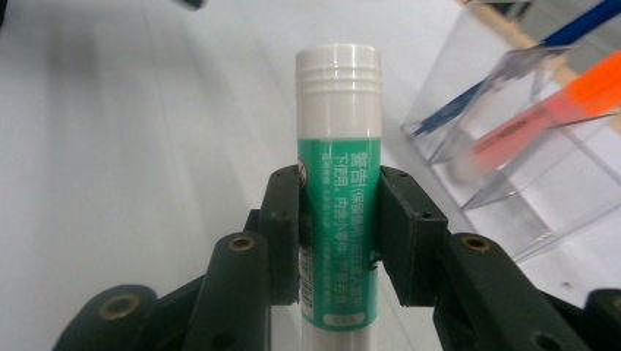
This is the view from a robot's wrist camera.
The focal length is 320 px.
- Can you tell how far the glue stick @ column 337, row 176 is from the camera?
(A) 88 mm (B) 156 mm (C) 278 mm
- (A)
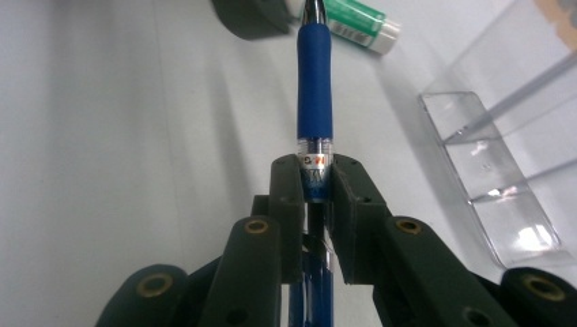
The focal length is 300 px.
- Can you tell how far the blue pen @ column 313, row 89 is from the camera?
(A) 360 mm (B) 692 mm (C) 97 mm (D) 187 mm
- (C)
